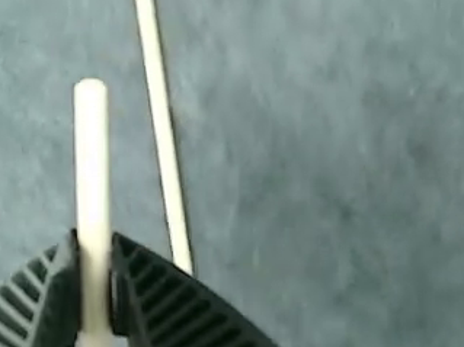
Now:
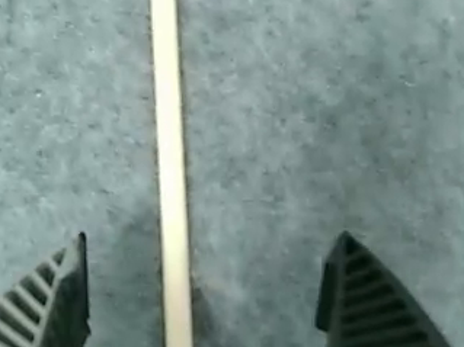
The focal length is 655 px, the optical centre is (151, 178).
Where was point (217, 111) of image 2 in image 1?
[182, 6]
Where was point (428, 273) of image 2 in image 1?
[336, 100]
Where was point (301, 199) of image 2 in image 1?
[245, 59]
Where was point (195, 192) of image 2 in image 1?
[173, 62]
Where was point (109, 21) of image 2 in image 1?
out of view
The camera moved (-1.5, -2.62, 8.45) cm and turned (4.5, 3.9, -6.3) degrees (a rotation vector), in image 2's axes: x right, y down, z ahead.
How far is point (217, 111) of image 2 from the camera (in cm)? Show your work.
In image 1: (182, 6)
Lens distortion: small
Without the rotation = (182, 6) rotated by (-4.5, -3.9, 6.3) degrees = (153, 62)
Parallax in x = 153 - 217 = -64 px
Pixels from centre = 153 - 151 = 2 px
Depth = (focal length * move right - pixels from centre * move ahead) / parallax = (655 * (-1.5) - 2 * 8.45) / (-64) = (-982.5 - 16.9) / (-64) = -999.4 / (-64) = 15.6 cm
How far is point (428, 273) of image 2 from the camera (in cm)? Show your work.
In image 1: (336, 100)
Lens distortion: small
Without the rotation = (336, 100) rotated by (-4.5, -3.9, 6.3) degrees = (292, 170)
Parallax in x = 292 - 428 = -136 px
Pixels from centre = 292 - 151 = 141 px
Depth = (focal length * move right - pixels from centre * move ahead) / parallax = (655 * (-1.5) - 141 * 8.45) / (-136) = (-982.5 - 1191.45) / (-136) = -2173.95 / (-136) = 16.0 cm
